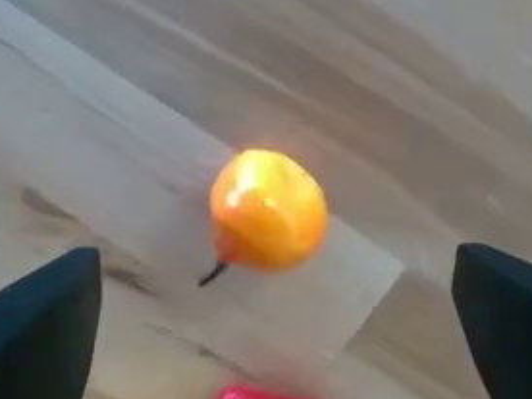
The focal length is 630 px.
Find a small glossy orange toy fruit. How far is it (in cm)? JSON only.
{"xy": [266, 197], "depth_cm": 15.5}
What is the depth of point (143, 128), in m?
0.179
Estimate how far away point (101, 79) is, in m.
0.178
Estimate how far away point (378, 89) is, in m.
0.169
